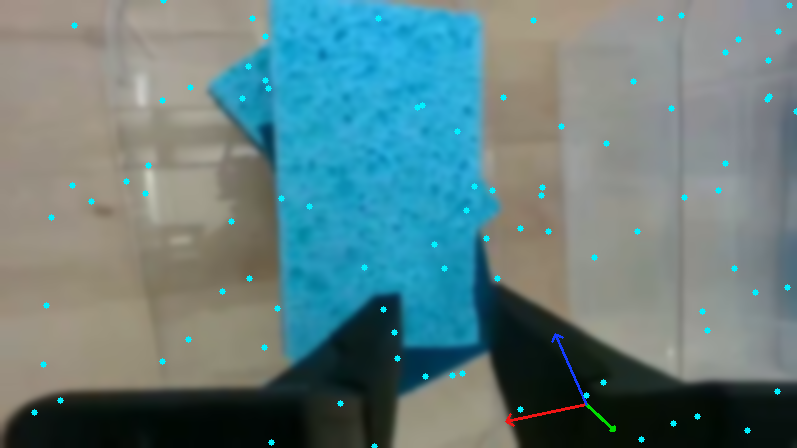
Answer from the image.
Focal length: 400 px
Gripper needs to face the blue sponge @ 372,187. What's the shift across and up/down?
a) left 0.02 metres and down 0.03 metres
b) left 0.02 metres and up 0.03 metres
b
